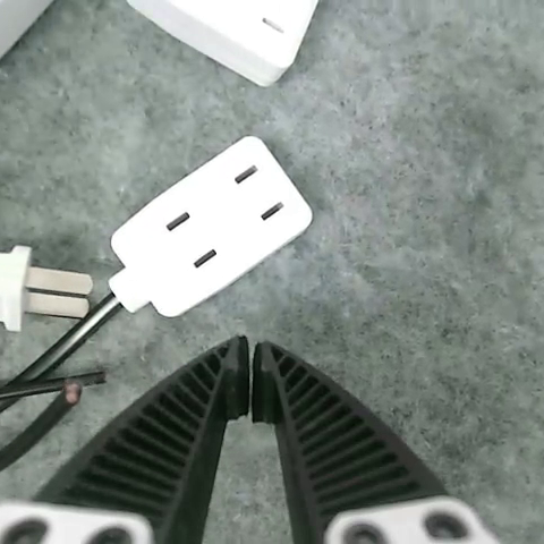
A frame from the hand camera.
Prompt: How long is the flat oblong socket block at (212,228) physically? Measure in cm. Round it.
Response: 6

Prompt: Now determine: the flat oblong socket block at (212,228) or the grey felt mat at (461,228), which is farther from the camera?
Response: grey felt mat

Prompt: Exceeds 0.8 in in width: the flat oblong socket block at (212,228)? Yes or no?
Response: Yes.

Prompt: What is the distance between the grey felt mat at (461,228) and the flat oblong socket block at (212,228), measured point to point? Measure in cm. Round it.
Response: 8

